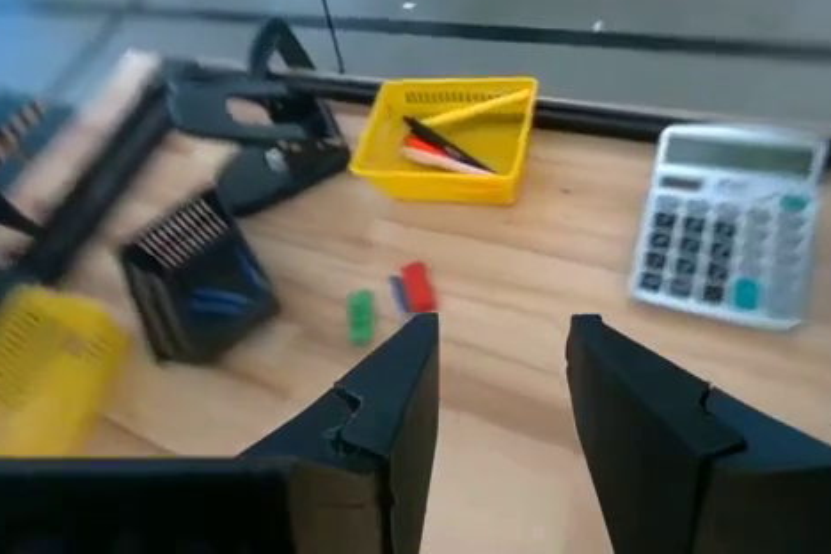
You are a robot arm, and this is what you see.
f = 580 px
| lateral gap from the gripper to the green eraser at (359, 304) | left by 9.4 centimeters |
| camera depth of the grey calculator | 42.6 centimeters |
| the green eraser at (359, 304) distance to camera | 50.1 centimeters |
| the red eraser at (414, 272) depth along approach from fingertips | 36.5 centimeters |
